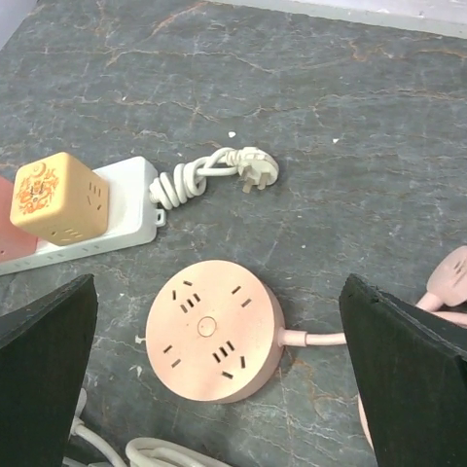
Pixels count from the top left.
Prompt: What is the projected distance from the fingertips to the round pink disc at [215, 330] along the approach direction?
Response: approximately 5.4 cm

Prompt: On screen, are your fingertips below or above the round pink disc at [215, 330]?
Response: above

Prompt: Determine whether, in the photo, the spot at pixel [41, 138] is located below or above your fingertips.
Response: above

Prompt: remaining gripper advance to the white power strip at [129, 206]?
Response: approximately 17.1 cm

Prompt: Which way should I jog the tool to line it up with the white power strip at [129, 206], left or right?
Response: left

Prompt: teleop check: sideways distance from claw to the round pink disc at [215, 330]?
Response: 0.3 cm to the left

